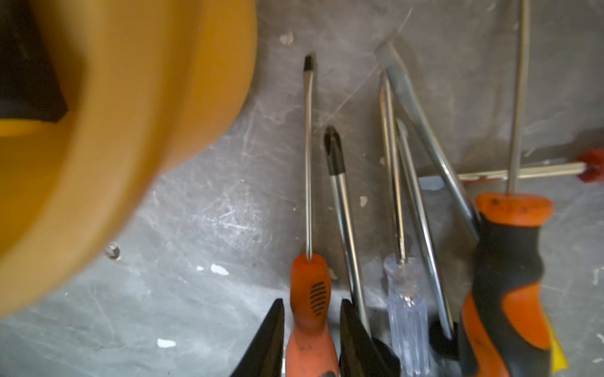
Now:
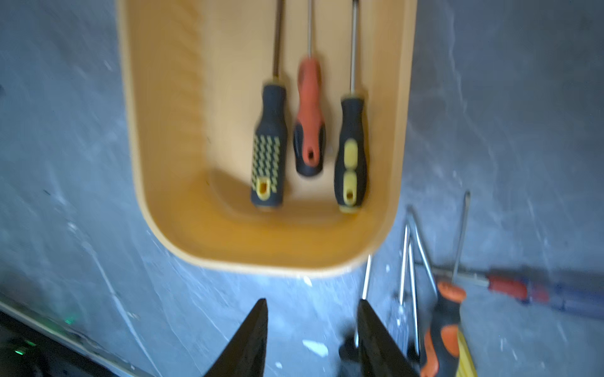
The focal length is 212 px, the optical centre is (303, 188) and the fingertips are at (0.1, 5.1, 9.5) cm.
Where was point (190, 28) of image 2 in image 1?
out of view
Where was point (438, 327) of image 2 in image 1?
[495, 293]
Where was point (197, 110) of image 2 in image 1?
out of view
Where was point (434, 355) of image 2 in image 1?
[495, 354]
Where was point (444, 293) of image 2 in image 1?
[502, 218]
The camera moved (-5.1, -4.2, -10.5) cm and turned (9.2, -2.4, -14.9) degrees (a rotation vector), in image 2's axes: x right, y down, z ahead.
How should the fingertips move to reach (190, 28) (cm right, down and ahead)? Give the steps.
In image 1: out of view, so can't triangulate
Depth by eye: about 17.1 cm
Right of the camera: about -9.2 cm
Down from the camera: about -12.1 cm
Offset = (right, down, depth) - fingertips = (-9.2, -12.1, 17.1) - (0.1, 5.1, 9.5) = (-9.3, -17.2, 7.6) cm
Is that point where the fingertips would close? no
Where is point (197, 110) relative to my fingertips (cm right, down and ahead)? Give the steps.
In image 1: out of view, so can't triangulate
Depth by eye: about 18.5 cm
Right of the camera: about -9.3 cm
Down from the camera: about -6.4 cm
Offset = (right, down, depth) - fingertips = (-9.3, -6.4, 18.5) - (0.1, 5.1, 9.5) = (-9.4, -11.5, 9.0) cm
Is that point where the fingertips would close? no
